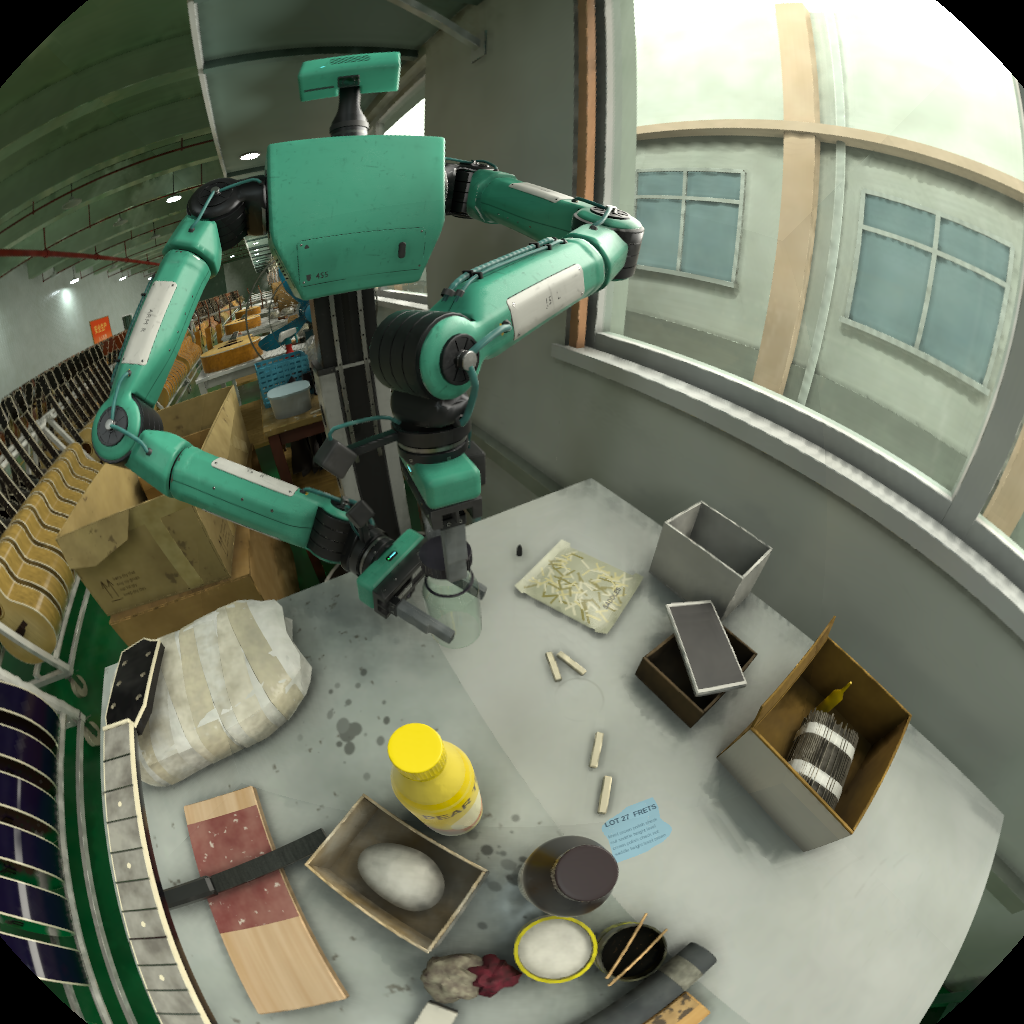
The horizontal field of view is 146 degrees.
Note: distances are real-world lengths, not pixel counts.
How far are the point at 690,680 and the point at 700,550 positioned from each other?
0.18m

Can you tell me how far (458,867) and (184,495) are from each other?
541 mm

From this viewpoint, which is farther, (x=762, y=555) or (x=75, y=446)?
(x=75, y=446)

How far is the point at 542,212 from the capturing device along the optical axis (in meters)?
0.49

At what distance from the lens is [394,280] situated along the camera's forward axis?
2.108 ft

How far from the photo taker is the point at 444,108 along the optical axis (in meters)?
0.81

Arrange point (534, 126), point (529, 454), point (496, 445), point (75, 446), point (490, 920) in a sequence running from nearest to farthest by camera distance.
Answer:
point (490, 920)
point (534, 126)
point (529, 454)
point (496, 445)
point (75, 446)

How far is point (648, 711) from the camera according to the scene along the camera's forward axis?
0.41m

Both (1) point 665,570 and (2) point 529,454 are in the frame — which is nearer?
(1) point 665,570

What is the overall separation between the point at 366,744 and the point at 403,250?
76.5cm

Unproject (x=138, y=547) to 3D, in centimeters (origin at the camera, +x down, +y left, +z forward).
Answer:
(8.0, 84.2, 62.3)

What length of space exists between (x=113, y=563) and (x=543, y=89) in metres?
1.46

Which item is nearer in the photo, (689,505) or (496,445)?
(689,505)

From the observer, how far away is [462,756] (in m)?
0.25

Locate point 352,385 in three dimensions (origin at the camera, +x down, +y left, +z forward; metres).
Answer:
(-0.305, 0.384, 0.881)

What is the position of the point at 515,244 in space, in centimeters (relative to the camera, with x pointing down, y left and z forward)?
(-66.9, -0.9, 85.0)

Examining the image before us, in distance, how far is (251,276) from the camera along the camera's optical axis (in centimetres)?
2260.3

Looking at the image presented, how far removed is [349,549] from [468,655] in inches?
7.98

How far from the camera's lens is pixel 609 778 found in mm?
342

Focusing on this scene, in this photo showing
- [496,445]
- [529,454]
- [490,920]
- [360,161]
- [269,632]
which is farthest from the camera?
[496,445]

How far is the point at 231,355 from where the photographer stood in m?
1.78

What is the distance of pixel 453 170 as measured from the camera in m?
0.57

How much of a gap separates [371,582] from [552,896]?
37.5 cm
